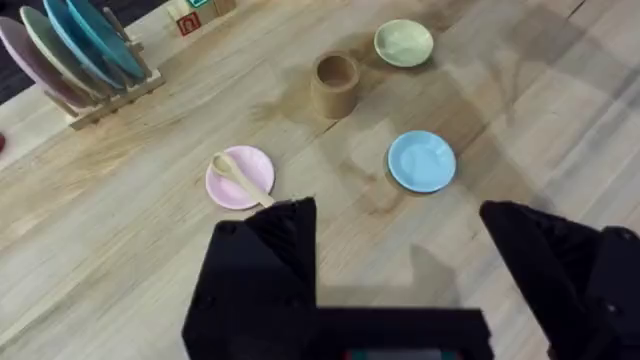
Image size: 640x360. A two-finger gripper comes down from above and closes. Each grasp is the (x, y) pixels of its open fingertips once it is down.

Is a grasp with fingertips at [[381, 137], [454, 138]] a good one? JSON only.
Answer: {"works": false, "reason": "slips"}

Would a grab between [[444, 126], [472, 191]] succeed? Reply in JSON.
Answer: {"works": false, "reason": "slips"}

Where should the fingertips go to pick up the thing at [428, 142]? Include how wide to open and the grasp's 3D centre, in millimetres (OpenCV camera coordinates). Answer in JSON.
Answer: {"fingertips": [[387, 144], [453, 183]], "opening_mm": 90, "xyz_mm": [123, -24, 436]}

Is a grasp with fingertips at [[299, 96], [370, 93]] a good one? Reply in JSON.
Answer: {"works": true}

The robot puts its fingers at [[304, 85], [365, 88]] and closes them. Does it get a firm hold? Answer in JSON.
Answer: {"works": true}

